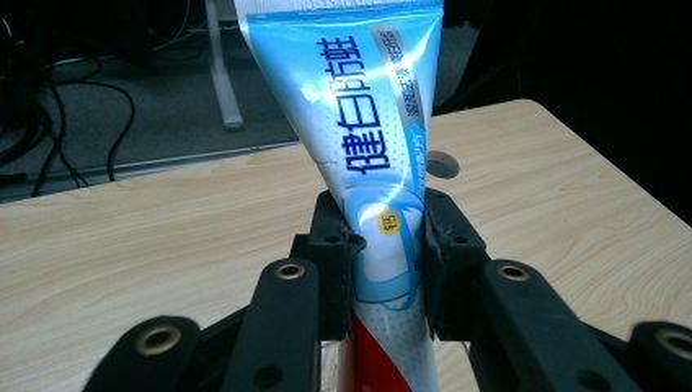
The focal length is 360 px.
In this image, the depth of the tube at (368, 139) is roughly 92 millimetres.
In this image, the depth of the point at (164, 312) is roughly 282 millimetres.
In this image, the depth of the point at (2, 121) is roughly 1162 millimetres.
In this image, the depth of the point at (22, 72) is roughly 1239 millimetres.
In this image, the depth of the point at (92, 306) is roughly 277 millimetres.
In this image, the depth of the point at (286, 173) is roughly 394 millimetres.
